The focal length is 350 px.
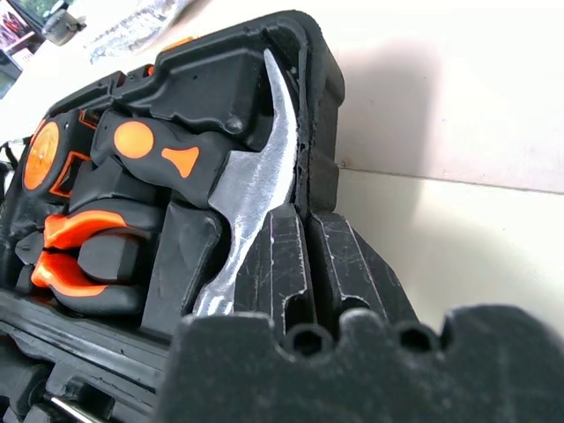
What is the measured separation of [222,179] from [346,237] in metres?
0.06

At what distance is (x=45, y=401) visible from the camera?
0.519 feet

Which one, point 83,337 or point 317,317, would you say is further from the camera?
point 83,337

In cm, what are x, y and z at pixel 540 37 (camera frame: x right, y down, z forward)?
(10.2, -6.6, 13.6)

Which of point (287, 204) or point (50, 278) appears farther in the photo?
point (50, 278)

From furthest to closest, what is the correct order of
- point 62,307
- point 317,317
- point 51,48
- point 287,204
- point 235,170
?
point 51,48 → point 62,307 → point 235,170 → point 287,204 → point 317,317

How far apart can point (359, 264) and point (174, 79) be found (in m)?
0.14

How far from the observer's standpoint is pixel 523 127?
124 millimetres

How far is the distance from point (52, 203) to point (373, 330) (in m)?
0.23

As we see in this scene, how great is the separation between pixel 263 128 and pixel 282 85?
20mm

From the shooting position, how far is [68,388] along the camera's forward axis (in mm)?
150

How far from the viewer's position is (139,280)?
14.8 cm

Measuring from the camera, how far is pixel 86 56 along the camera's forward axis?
36.7 cm

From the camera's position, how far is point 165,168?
5.67 inches

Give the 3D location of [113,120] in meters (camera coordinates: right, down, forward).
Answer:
(-0.086, -0.045, 0.179)

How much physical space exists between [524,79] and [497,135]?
26mm

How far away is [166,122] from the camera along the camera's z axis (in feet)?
0.52

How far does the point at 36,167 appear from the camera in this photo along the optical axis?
21.9 centimetres

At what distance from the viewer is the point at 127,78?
178 mm

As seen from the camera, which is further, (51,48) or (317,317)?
(51,48)

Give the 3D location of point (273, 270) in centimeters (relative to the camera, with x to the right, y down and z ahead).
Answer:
(-0.1, 1.2, 6.7)

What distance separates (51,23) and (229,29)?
555 mm

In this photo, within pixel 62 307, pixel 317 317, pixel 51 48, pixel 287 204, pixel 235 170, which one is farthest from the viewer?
pixel 51 48
